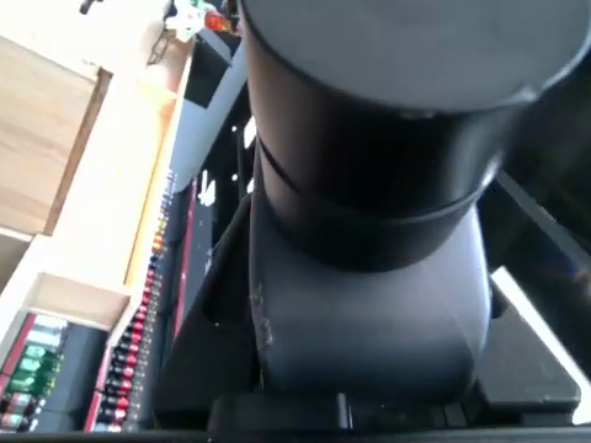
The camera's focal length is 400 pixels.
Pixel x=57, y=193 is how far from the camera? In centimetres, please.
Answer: 63.4
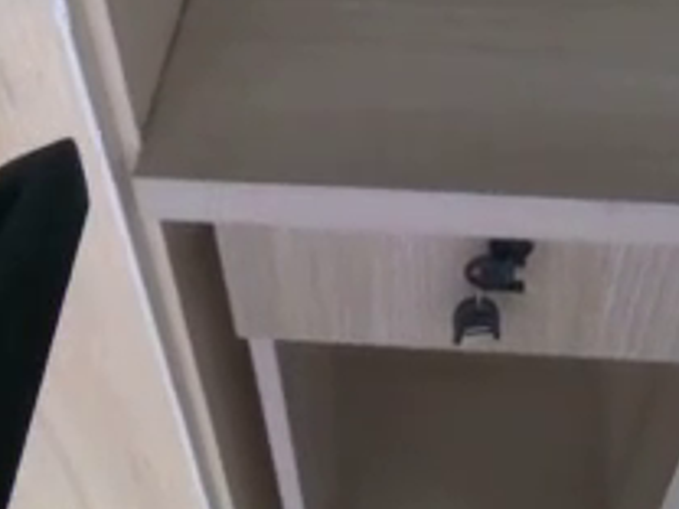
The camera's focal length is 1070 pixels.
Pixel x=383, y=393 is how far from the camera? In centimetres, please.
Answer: 105.6
